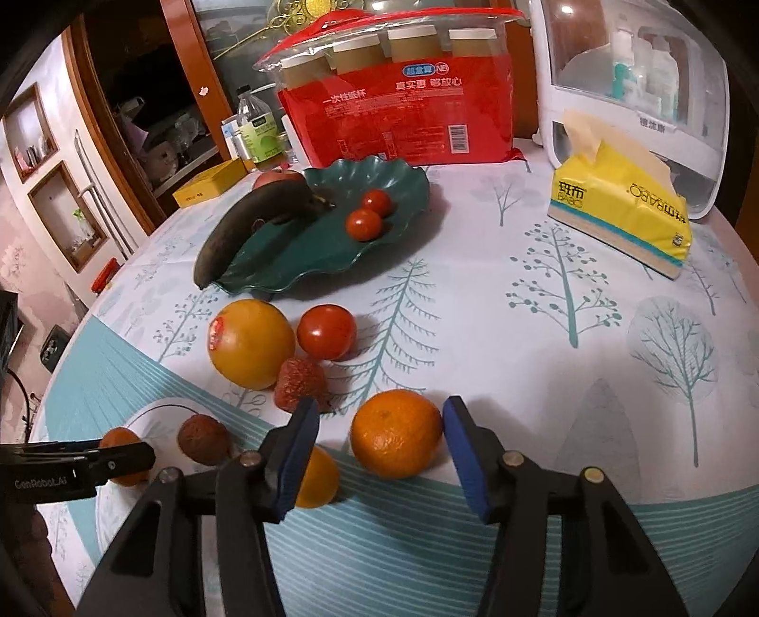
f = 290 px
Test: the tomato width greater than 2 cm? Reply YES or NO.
YES
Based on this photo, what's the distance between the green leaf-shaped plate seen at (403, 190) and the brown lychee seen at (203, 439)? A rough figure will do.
28 cm
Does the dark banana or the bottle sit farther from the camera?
The bottle
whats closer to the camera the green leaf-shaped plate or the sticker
The sticker
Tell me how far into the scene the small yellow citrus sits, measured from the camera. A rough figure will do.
11 cm
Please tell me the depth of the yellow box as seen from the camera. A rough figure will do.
48 cm
